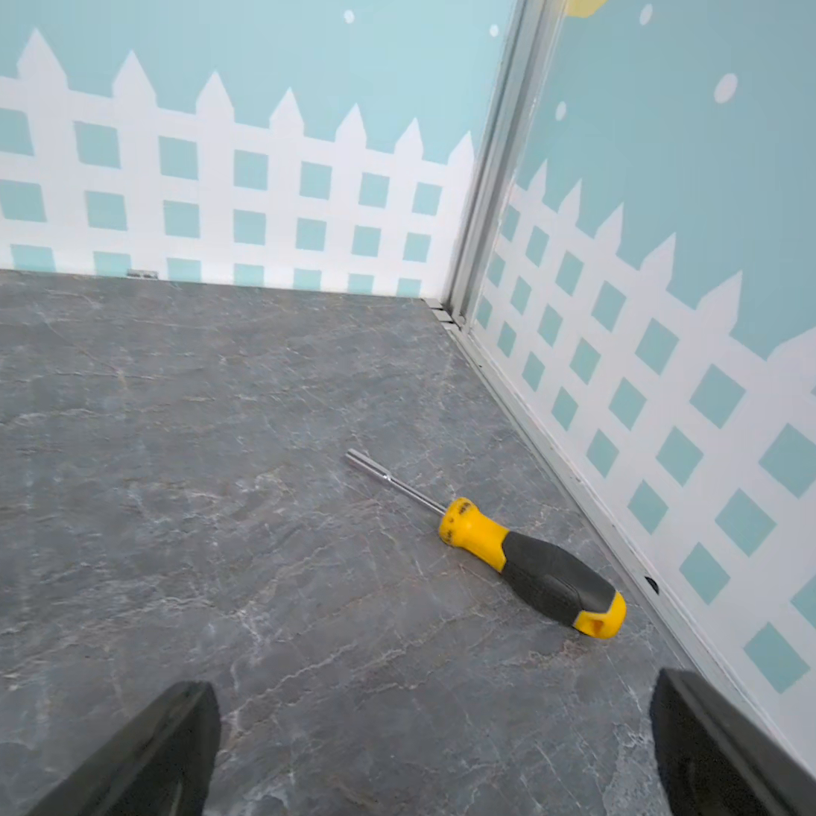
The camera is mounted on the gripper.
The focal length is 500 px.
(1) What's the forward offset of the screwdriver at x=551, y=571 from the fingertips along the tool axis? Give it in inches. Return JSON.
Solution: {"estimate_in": 6}
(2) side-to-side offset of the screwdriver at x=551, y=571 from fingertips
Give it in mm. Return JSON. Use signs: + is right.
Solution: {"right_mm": 60}
